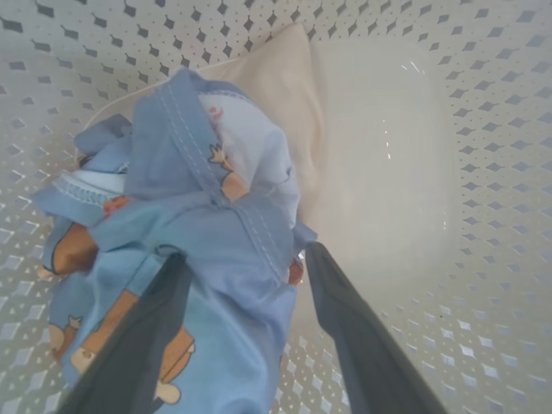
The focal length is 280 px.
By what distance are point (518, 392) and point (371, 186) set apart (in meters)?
0.132

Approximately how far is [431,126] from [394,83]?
0.124ft

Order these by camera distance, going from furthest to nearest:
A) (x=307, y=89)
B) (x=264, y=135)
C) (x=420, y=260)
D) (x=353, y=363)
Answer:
(x=420, y=260), (x=307, y=89), (x=264, y=135), (x=353, y=363)

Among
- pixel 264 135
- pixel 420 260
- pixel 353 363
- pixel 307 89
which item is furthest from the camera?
pixel 420 260

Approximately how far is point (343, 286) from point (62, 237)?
115mm

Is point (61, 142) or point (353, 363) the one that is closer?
point (353, 363)

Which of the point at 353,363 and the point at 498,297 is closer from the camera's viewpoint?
the point at 353,363

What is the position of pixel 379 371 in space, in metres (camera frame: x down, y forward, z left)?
(0.036, 0.060, -0.023)

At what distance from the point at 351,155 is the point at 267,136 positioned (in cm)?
8.9

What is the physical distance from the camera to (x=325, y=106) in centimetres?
18.1

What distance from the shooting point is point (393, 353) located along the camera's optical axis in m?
0.062

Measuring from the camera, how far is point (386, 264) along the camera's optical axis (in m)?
0.206

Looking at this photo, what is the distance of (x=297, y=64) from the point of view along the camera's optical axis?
153 mm

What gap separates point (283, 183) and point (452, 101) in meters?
0.139

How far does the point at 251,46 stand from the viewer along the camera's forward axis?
148 mm

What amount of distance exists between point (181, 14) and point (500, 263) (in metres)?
0.228

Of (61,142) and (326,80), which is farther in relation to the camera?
(326,80)

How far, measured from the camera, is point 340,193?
194 mm

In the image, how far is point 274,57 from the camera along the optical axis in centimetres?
15.1

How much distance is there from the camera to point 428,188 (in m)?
0.199

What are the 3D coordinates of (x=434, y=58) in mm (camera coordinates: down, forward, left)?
(-90, 178, -96)

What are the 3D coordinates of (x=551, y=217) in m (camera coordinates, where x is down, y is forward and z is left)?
(0.006, 0.160, -0.153)

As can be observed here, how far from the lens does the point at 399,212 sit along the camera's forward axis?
7.89 inches
